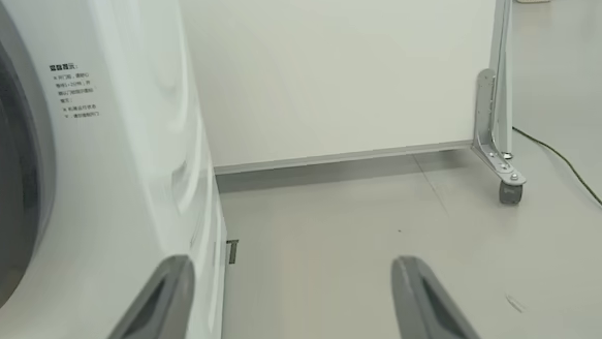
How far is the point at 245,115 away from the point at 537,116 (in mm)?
813

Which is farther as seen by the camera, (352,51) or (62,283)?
(352,51)

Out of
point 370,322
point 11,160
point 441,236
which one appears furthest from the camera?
point 441,236

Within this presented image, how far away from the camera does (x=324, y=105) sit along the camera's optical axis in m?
1.024

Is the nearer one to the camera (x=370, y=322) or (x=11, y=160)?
(x=11, y=160)

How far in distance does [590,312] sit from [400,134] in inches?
19.54

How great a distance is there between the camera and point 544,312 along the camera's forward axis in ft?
2.325

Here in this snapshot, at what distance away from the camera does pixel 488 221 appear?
3.080ft

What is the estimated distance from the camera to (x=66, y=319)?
1.600 ft

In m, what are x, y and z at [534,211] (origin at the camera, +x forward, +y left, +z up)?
(0.957, -0.429, -0.079)

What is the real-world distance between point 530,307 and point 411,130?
17.73 inches

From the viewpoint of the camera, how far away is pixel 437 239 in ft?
2.961

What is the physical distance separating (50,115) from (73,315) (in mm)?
207

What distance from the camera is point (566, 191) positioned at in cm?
101.0

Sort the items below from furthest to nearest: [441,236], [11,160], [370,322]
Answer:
[441,236] > [370,322] > [11,160]

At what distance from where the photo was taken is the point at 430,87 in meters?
1.032

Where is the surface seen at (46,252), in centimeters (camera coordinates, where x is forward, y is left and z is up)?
(45.6, 24.0, -7.7)

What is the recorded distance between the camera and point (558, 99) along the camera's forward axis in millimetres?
1487

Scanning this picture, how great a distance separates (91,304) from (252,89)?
23.51 inches

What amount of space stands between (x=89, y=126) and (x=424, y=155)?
0.928 m

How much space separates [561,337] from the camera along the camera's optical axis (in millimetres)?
665

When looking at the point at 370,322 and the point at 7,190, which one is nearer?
the point at 7,190

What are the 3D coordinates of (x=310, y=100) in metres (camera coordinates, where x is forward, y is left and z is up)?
(1.018, -0.014, 0.129)
